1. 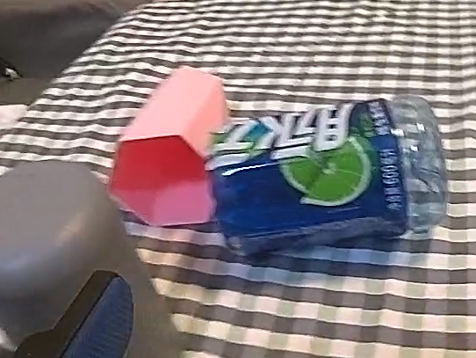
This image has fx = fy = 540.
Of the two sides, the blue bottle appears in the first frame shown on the right.
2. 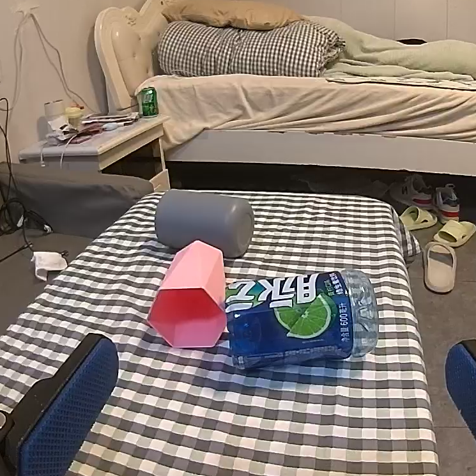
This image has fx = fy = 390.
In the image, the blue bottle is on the right.
